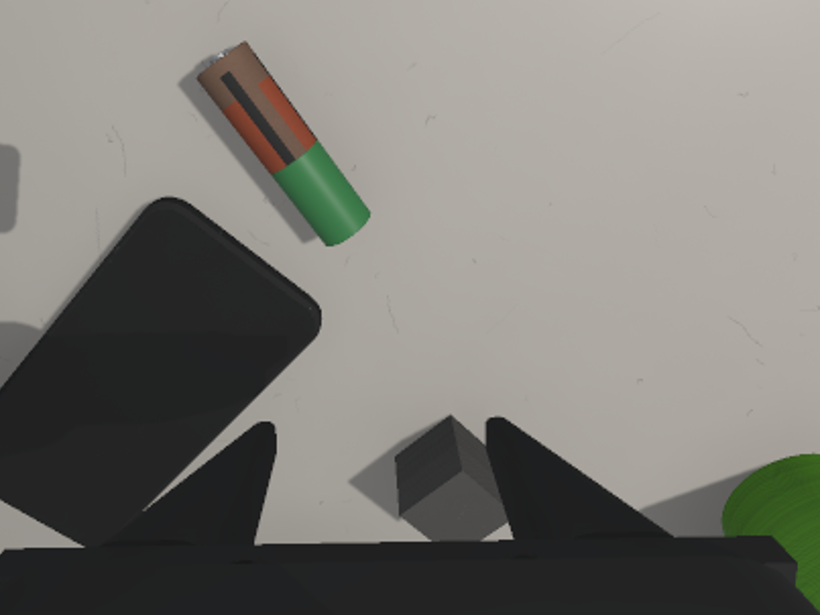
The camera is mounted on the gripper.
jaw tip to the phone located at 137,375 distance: 12.6 centimetres
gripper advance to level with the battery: 6.2 centimetres
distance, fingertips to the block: 9.9 centimetres
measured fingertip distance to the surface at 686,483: 18.9 centimetres
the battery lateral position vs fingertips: Left: 2.8 centimetres
